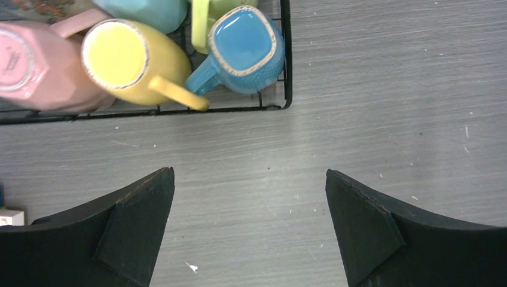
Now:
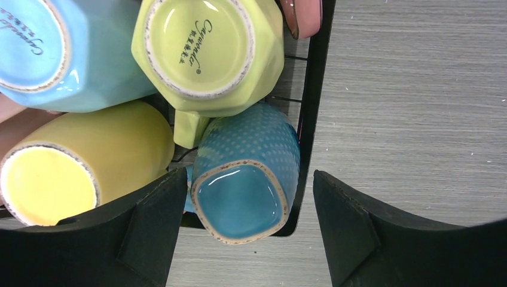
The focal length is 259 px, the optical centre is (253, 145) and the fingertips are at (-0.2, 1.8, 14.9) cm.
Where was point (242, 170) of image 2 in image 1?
[242, 16]
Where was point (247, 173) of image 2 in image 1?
[246, 18]
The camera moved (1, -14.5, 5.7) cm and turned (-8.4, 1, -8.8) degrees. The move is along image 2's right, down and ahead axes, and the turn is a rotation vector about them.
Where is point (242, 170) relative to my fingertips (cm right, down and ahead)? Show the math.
In image 1: (242, 16)
Lens distortion: small
Corrected for the turn = (242, 16) rotated by (8.4, -1, 8.8) degrees = (261, -36)
Disparity in y = -36 − 170 = -206 px
Pixels from centre = -36 − 145 = -181 px
Depth = (focal length × move down − pixels from centre × move ahead) ÷ disparity = (259 × (-14.5) − (-181) × 5.7) ÷ (-206) = (-3755.5 − (-1031.7)) ÷ (-206) = -2723.8 ÷ (-206) = 13.2 cm
Right of the camera = (x − centre x) × depth ÷ focal length = (242 − 253) × 13.2 ÷ 259 = -0.6 cm
Down from the camera = (y − centre y) × depth ÷ focal length = (170 − 145) × 13.2 ÷ 259 = 1.3 cm
From the fingertips = (right, down, depth) − fingertips = (-0.6, 1.3, 13.2) − (-0.2, 1.8, 14.9) = (-0.4, -0.5, -1.7) cm
Between the fingers? maybe
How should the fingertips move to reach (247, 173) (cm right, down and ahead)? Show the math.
In image 1: (246, 18)
Lens distortion: small
Corrected for the turn = (246, 18) rotated by (8.4, -1, 8.8) degrees = (265, -33)
Disparity in y = -33 − 173 = -206 px
Pixels from centre = -33 − 145 = -178 px
Depth = (focal length × move down − pixels from centre × move ahead) ÷ disparity = (259 × (-14.5) − (-178) × 5.7) ÷ (-206) = (-3755.5 − (-1014.6)) ÷ (-206) = -2740.9 ÷ (-206) = 13.3 cm
Right of the camera = (x − centre x) × depth ÷ focal length = (247 − 253) × 13.3 ÷ 259 = -0.3 cm
Down from the camera = (y − centre y) × depth ÷ focal length = (173 − 145) × 13.3 ÷ 259 = 1.4 cm
From the fingertips = (right, down, depth) − fingertips = (-0.3, 1.4, 13.3) − (-0.2, 1.8, 14.9) = (-0.1, -0.4, -1.6) cm
Between the fingers? maybe
